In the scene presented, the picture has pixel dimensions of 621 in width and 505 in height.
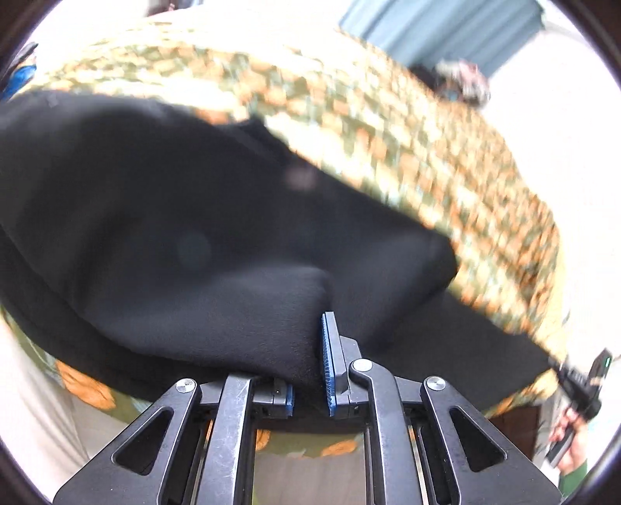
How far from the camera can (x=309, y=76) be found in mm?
360

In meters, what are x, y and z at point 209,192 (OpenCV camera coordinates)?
(-0.076, -0.051, 0.171)

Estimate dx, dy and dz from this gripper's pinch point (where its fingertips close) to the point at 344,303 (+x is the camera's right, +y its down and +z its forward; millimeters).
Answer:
(30, 3, 62)

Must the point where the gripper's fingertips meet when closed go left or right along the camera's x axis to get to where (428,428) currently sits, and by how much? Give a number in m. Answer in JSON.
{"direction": "right", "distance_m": 0.037}

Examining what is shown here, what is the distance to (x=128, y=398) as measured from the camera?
10.4cm

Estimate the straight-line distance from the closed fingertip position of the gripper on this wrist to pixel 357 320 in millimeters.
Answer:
74

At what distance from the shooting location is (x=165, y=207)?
0.487 ft

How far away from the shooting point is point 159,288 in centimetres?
12.5

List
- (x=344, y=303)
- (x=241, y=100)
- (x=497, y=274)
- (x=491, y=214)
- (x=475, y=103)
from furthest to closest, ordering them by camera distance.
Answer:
(x=475, y=103), (x=491, y=214), (x=497, y=274), (x=241, y=100), (x=344, y=303)

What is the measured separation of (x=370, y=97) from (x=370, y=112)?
4.78 inches

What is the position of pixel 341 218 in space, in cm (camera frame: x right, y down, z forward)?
(3.3, -3.8, 23.0)

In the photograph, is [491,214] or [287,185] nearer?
[287,185]

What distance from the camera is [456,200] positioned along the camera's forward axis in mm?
442

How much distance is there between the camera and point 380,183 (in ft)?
1.06

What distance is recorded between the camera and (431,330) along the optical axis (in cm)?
24.8

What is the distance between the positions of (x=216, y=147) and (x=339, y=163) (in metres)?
0.17

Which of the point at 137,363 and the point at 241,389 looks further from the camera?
the point at 137,363

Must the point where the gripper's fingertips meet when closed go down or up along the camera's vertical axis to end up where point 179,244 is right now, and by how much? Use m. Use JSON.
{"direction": "up", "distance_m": 0.043}

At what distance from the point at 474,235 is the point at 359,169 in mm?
328

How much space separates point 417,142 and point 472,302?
0.39 metres

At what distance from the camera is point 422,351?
23.1cm

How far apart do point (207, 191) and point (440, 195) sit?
0.43 metres

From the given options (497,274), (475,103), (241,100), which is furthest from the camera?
(475,103)

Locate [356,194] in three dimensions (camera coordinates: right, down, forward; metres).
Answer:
(0.053, -0.068, 0.249)

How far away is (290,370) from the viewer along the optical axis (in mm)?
78

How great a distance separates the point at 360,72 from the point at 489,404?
2.947 feet
